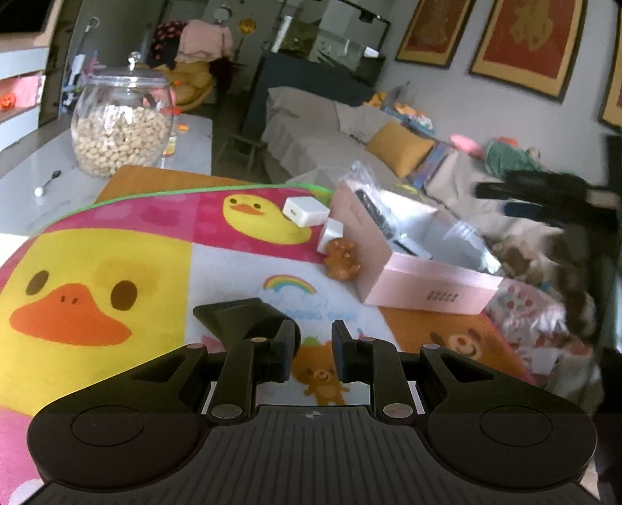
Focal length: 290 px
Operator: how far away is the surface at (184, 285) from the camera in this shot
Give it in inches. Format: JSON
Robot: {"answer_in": 8.9}
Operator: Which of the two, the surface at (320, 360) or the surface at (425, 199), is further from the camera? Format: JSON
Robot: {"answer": "surface at (425, 199)"}
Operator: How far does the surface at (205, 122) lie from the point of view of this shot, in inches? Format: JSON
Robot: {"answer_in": 47.4}
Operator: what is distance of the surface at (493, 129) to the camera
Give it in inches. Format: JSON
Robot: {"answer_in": 47.7}
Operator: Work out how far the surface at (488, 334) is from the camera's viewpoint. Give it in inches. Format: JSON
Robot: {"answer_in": 12.9}
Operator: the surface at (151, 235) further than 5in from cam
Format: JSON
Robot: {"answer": true}
